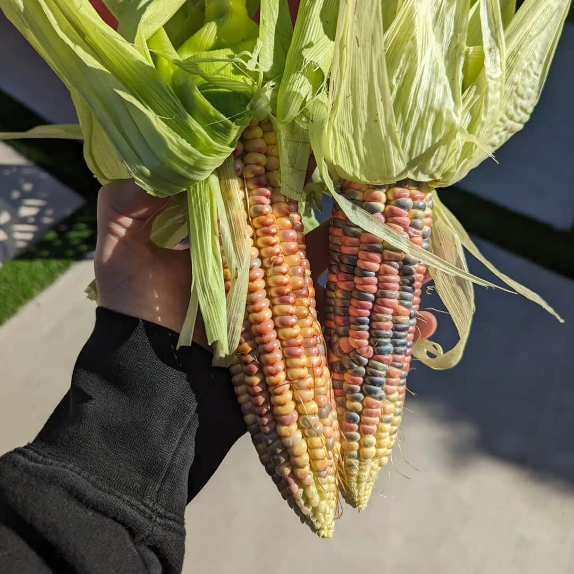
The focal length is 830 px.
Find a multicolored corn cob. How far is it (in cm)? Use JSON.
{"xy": [284, 345], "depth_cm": 37.0}
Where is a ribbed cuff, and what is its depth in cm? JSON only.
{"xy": [129, 411], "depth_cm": 38.4}
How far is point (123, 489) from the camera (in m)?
0.36
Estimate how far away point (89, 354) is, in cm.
39.6
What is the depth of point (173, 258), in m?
0.42
